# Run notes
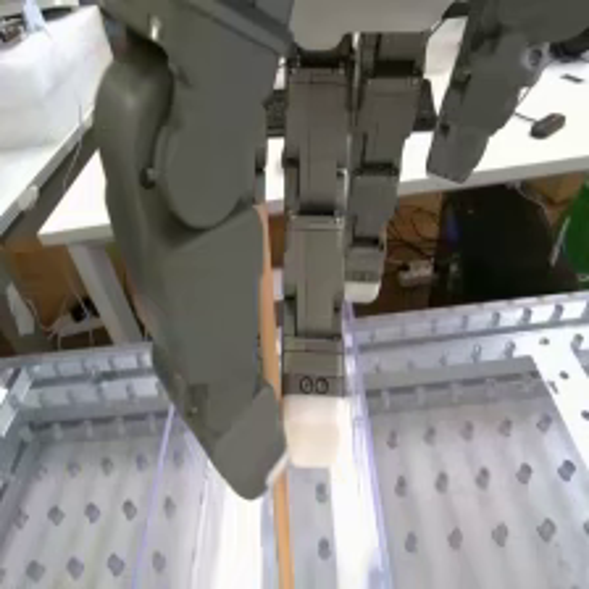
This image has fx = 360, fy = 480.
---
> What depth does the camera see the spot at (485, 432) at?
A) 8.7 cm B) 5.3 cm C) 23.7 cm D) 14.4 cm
C) 23.7 cm
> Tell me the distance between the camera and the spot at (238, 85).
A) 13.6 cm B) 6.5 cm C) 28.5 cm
B) 6.5 cm
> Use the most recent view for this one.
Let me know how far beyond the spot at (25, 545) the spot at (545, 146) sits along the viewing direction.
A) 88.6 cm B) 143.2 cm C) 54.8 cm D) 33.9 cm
D) 33.9 cm
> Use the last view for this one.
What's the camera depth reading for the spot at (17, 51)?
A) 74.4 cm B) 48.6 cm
A) 74.4 cm
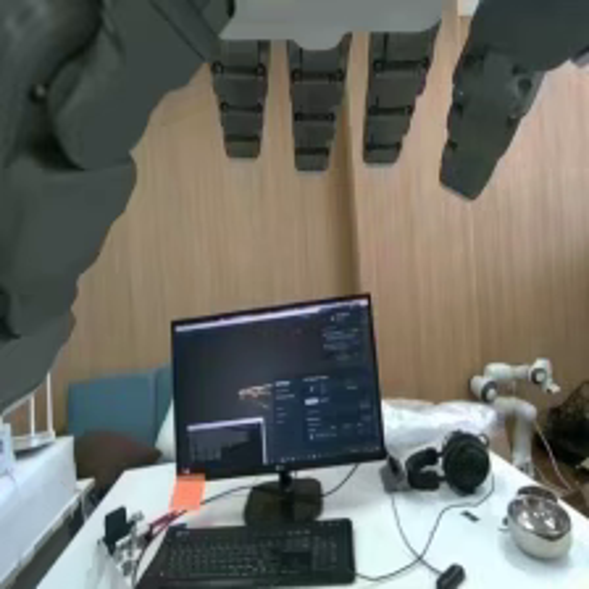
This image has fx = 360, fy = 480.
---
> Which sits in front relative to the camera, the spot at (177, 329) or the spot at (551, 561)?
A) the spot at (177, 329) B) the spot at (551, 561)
B) the spot at (551, 561)
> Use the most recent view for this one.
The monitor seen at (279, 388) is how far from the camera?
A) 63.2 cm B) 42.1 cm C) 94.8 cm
C) 94.8 cm
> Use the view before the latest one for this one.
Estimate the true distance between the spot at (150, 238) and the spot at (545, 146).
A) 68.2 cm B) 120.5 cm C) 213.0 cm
A) 68.2 cm
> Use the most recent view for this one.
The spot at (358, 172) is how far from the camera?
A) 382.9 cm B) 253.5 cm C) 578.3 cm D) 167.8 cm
B) 253.5 cm
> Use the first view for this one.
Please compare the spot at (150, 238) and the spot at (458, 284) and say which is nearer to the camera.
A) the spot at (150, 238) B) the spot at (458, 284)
A) the spot at (150, 238)
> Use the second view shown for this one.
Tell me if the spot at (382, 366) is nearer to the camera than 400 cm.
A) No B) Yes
B) Yes
